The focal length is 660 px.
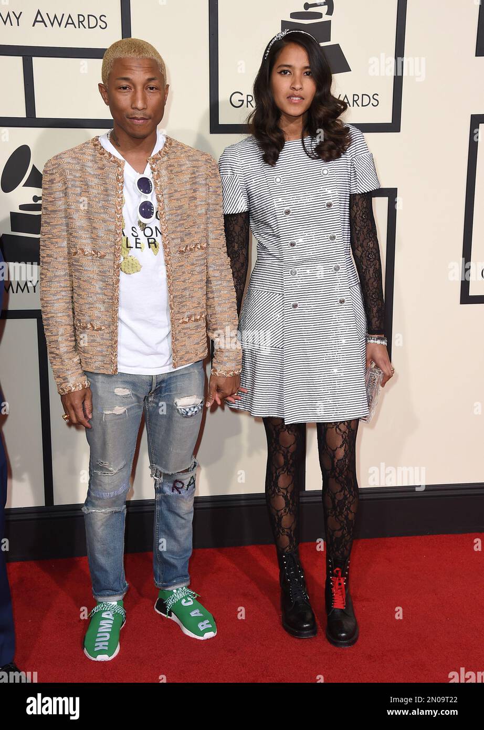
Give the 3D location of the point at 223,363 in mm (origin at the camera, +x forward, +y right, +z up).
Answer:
(2199, -62, 4)

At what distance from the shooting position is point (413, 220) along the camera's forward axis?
284cm

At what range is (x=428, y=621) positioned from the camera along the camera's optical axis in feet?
7.84

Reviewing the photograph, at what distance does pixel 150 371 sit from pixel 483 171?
5.74ft

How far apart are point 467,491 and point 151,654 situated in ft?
5.43

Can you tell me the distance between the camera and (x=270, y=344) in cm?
226

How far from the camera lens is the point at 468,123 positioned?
2.79 meters

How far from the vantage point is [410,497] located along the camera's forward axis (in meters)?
3.05

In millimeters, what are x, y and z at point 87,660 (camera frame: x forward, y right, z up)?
(2178, -510, -978)

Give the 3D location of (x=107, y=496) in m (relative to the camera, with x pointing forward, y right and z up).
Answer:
(2.19, -0.45, -0.44)

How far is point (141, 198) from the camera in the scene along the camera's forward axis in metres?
2.04

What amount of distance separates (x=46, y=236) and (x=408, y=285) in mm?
1611

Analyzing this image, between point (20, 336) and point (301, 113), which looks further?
point (20, 336)

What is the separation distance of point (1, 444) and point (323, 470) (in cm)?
107

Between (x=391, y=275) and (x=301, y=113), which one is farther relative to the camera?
(x=391, y=275)

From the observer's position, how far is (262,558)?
287cm

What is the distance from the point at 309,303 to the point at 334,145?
0.53m

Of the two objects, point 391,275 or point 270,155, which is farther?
point 391,275

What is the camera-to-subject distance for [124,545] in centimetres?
289

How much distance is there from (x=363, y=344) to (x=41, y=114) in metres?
1.52

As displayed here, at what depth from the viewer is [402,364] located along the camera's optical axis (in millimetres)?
2965
